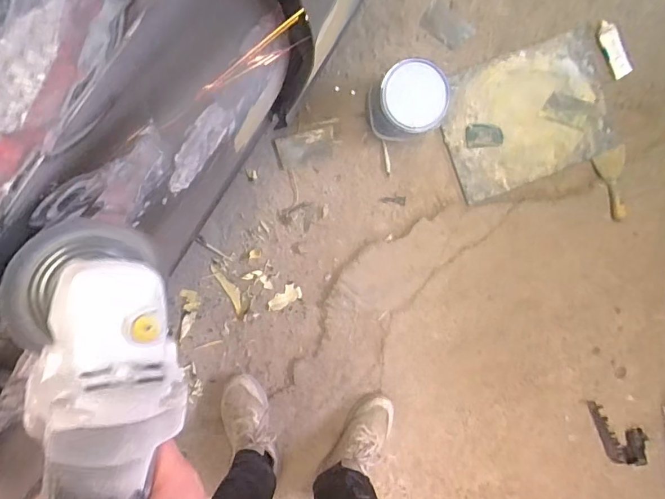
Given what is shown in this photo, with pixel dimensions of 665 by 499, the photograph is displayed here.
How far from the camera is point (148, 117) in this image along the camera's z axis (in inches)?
11.58

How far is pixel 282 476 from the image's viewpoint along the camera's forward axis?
1149 mm

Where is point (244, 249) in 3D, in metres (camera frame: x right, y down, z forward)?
(-0.220, -0.001, 1.111)

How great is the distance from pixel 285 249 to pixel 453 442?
26.83 inches

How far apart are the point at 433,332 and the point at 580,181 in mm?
558

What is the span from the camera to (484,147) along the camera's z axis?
1.146m

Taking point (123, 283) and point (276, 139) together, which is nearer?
point (123, 283)

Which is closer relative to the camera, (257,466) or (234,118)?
(234,118)

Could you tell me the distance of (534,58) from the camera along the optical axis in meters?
1.139

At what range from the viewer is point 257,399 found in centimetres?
107.9

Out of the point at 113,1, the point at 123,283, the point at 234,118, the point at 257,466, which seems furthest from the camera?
the point at 257,466

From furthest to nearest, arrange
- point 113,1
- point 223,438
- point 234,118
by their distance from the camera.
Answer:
point 223,438 > point 234,118 > point 113,1

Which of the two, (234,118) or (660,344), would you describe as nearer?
(234,118)

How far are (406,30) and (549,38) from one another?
1.234 feet

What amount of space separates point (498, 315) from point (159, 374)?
1083 mm

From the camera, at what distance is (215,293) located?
1.110 m

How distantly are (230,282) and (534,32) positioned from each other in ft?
3.279

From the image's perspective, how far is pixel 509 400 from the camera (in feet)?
3.891

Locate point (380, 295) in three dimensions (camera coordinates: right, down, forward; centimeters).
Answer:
(12.4, 12.0, 115.4)

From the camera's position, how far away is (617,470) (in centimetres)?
123.2

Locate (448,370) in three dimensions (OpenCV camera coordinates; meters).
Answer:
(0.304, 0.318, 1.170)

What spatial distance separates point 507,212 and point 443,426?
1.932 feet

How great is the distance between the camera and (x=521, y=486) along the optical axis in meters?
1.230
